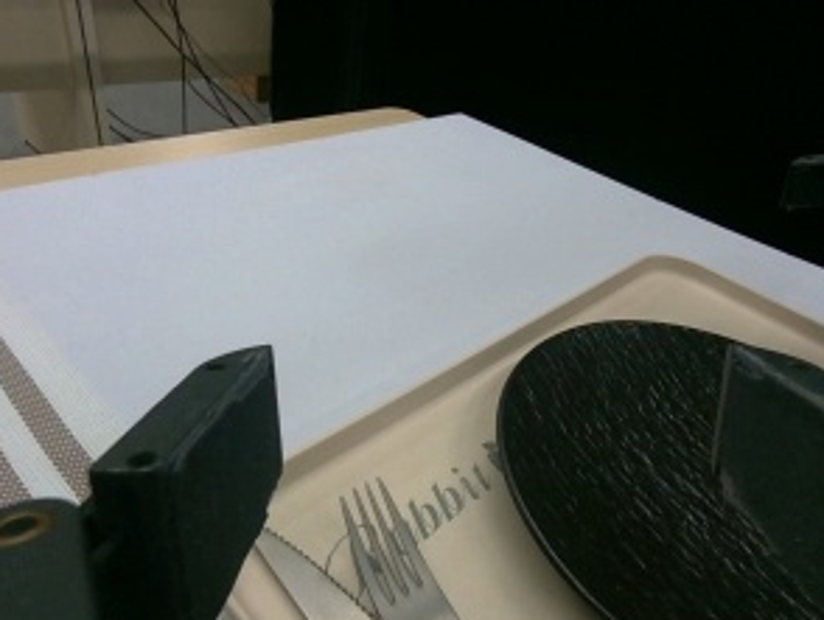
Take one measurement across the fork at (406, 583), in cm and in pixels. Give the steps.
Actual size ≈ 2.3 cm
Endpoints: (374, 601), (430, 570)
Size in the image = √((430 - 374)² + (601 - 570)²) = 64 px
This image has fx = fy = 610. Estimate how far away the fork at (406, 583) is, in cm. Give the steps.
Depth = focal length × actual size / size in the image = 610 × 2.3 / 64 = 21.9 cm
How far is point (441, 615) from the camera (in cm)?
20.8
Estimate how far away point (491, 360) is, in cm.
32.5
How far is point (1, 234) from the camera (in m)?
0.348
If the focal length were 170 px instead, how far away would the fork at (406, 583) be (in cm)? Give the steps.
Depth = focal length × actual size / size in the image = 170 × 2.3 / 64 = 6.1 cm
